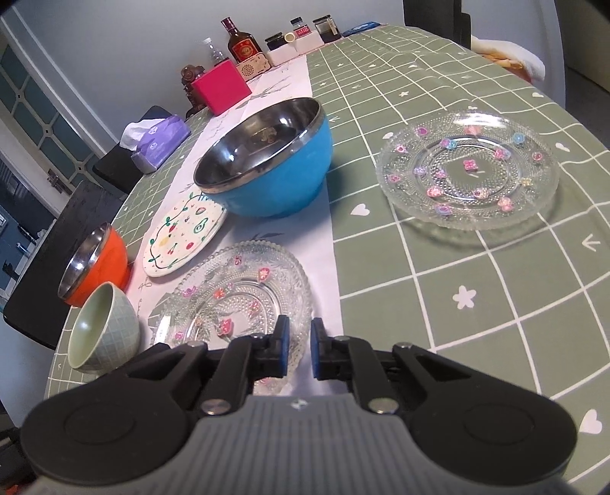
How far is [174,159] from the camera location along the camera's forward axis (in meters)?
0.599

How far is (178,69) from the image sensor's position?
855 millimetres

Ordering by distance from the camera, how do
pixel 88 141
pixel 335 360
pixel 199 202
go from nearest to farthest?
pixel 335 360 < pixel 199 202 < pixel 88 141

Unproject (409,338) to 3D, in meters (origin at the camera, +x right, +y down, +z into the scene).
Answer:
(0.059, 0.044, 0.141)

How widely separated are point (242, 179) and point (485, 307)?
173 millimetres

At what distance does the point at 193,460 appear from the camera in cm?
3.8

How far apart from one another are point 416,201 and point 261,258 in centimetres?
12.0

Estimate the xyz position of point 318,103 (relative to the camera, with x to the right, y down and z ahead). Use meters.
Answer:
(0.015, -0.127, 0.211)

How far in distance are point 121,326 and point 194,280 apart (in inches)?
3.20

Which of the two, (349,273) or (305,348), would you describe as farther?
(349,273)

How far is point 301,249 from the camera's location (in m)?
0.219

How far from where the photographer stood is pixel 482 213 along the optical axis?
161 mm

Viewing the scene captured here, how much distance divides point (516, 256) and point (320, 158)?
6.04 inches

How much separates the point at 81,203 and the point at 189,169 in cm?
33.8

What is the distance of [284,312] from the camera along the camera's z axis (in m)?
0.173

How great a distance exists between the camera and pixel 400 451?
0.041 m

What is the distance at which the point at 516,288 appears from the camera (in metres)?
0.124

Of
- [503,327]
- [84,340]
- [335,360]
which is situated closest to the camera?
[335,360]

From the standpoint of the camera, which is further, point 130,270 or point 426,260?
point 130,270

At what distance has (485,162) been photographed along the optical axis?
0.605 feet

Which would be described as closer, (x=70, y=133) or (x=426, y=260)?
(x=426, y=260)

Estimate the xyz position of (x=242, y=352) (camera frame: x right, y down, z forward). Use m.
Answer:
(-0.018, 0.030, 0.085)

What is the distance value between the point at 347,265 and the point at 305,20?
3.211ft
